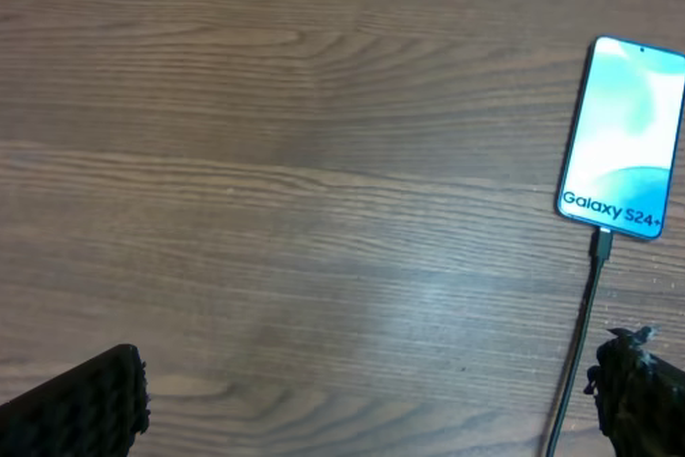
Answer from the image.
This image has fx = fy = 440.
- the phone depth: 12.8 inches
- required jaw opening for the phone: 2.9 inches
